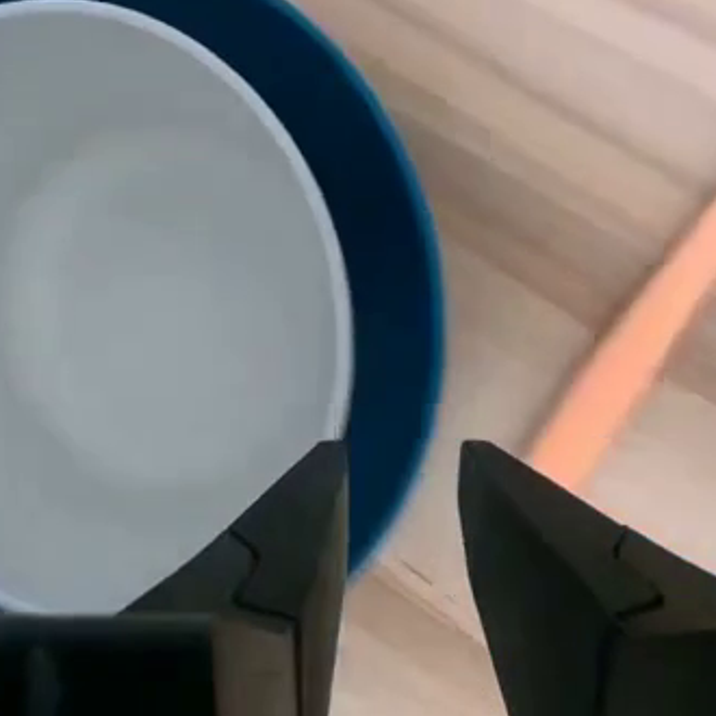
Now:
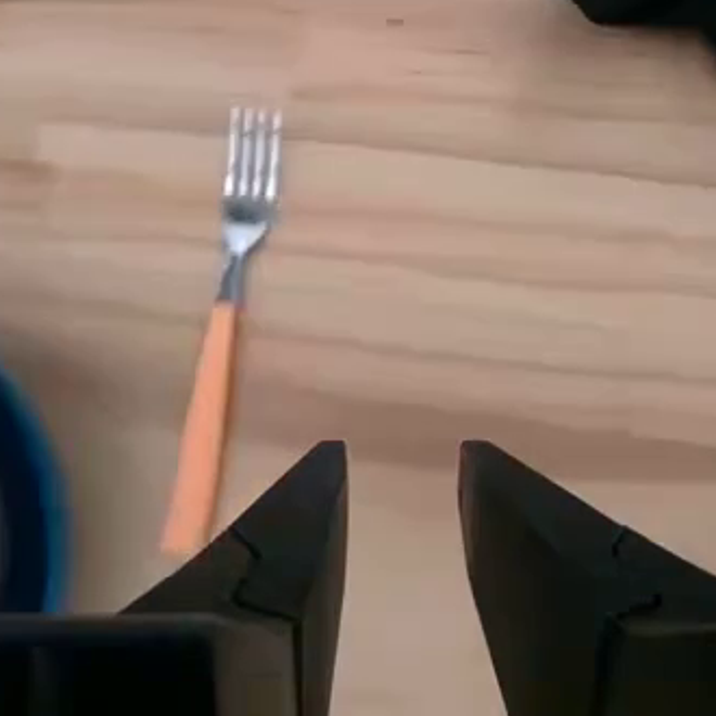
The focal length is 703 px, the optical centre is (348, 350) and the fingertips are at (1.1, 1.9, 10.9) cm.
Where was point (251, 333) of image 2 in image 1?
out of view
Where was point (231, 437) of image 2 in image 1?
[668, 373]
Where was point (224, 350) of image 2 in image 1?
out of view
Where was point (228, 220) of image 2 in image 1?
out of view
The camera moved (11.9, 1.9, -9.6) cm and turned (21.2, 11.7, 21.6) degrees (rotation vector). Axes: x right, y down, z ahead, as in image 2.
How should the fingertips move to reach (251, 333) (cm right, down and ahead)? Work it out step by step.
Same point in image 1: out of view, so can't triangulate
Depth by eye ≈ 32.5 cm
Right of the camera = (x − centre x) × depth ÷ focal length = (251 − 348) × 32.5 ÷ 703 = -4.5 cm
Down from the camera = (y − centre y) × depth ÷ focal length = (333 − 350) × 32.5 ÷ 703 = -0.8 cm
From the fingertips = (right, down, depth) − fingertips = (-4.5, -0.8, 32.5) − (1.1, 1.9, 10.9) = (-5.6, -2.7, 21.6) cm
Is that point where the fingertips would close? no
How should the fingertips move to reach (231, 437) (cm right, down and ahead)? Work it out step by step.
Same point in image 1: (668, 373)
Lens distortion: small
Corrected for the turn = (668, 373) rotated by (-21.2, -11.7, -21.6) degrees = (556, 536)
Disparity in x = 556 − 231 = 325 px
Pixels from centre = 556 − 348 = 208 px
Depth = (focal length × move right − pixels from centre × move ahead) ÷ disparity = (703 × 11.9 − 208 × (-9.6)) ÷ 325 = (8365.7 − (-1996.8)) ÷ 325 = 10362.5 ÷ 325 = 31.9 cm
Right of the camera = (x − centre x) × depth ÷ focal length = (231 − 348) × 31.9 ÷ 703 = -5.3 cm
Down from the camera = (y − centre y) × depth ÷ focal length = (437 − 350) × 31.9 ÷ 703 = 3.9 cm
From the fingertips = (right, down, depth) − fingertips = (-5.3, 3.9, 31.9) − (1.1, 1.9, 10.9) = (-6.4, 2.0, 21.0) cm
Is that point where the fingertips would close? no
